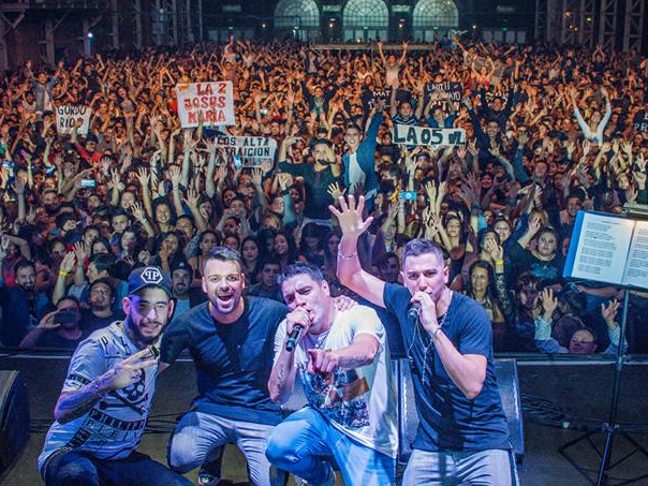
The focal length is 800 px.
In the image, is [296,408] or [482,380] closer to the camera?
[482,380]

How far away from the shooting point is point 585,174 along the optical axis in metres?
9.29

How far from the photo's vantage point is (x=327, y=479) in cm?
435

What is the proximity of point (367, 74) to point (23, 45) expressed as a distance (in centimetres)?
1404

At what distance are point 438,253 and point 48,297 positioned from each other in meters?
4.03

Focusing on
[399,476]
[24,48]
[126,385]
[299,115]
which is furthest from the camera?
[24,48]

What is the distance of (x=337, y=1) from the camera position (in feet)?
164

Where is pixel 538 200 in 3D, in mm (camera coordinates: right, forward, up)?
(2192, 8360, 436)

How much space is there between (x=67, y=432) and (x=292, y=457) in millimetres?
1147

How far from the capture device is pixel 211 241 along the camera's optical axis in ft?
23.1

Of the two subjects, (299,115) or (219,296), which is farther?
(299,115)

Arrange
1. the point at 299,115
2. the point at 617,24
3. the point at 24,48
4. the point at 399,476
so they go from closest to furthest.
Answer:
1. the point at 399,476
2. the point at 299,115
3. the point at 24,48
4. the point at 617,24

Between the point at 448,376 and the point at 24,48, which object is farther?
the point at 24,48

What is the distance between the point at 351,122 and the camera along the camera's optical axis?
36.6 feet

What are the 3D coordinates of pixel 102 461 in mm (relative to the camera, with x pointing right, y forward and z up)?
(-1111, 3952, -1097)

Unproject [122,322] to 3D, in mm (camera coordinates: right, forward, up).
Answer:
(-1036, 4089, -409)

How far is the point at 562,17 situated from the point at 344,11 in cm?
1472

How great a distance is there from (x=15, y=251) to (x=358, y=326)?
4.20 metres

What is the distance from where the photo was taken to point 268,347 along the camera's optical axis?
14.9 feet

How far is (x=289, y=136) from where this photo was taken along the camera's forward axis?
387 inches

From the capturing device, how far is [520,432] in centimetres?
471

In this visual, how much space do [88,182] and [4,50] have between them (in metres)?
18.3

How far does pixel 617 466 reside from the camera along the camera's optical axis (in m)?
4.94
